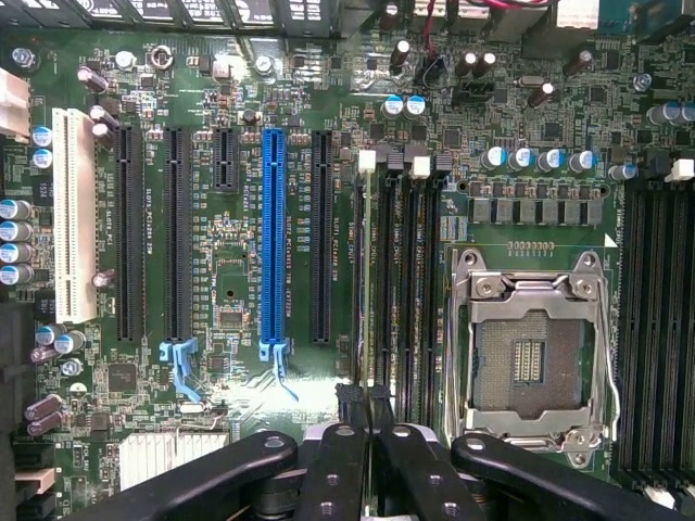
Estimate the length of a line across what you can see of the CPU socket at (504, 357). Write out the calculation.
Physical size: about 7.9 cm
Edge pixels: (445, 356), (609, 360)
Size in the image = sqrt((609 - 445)^2 + (360 - 356)^2) = 164 px
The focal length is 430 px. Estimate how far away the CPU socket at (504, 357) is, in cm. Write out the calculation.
Distance = focal length * physical size / size in the image = 430 * 7.9 / 164 = 20.7 cm
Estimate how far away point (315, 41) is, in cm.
18.7
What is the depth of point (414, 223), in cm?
19.1
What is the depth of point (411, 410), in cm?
19.6
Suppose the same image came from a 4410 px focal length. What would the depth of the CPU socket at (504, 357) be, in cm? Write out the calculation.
Distance = focal length * physical size / size in the image = 4410 * 7.9 / 164 = 212.4 cm
